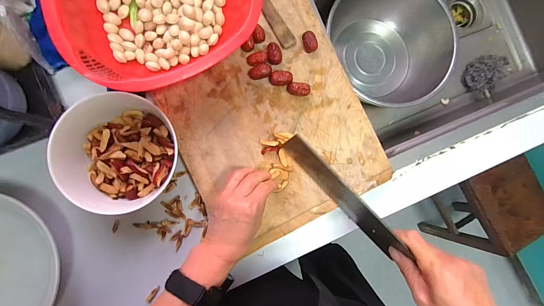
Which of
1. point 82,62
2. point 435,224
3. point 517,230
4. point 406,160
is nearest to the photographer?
point 82,62

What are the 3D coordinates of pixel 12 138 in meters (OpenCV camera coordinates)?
(-0.340, -0.019, 0.359)

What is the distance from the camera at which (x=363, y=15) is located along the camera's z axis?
2.154ft

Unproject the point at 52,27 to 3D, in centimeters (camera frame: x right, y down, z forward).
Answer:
(-23.3, -13.3, 29.1)

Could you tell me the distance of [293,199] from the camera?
416 mm

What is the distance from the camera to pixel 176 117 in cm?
40.5

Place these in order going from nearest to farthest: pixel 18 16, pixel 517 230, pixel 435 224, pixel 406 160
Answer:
pixel 18 16
pixel 406 160
pixel 517 230
pixel 435 224

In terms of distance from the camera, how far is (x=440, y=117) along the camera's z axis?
0.70 meters

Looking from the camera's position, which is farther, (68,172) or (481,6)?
(481,6)

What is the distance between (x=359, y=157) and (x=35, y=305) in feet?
1.64

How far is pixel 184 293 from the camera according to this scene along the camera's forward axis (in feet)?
1.01

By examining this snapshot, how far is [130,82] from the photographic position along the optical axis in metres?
0.32

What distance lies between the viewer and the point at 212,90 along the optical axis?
41.4cm

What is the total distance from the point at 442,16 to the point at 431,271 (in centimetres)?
57.1

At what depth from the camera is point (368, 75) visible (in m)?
0.68

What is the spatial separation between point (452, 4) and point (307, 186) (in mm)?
738

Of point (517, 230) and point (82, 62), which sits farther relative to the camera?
point (517, 230)

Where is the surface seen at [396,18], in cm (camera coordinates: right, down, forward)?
(30.1, -32.6, 66.4)

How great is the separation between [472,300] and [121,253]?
44.0cm

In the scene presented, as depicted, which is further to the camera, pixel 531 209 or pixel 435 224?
pixel 435 224

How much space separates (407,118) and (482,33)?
13.09 inches

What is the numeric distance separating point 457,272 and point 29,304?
52.4cm

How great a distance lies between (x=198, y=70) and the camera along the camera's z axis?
1.107ft
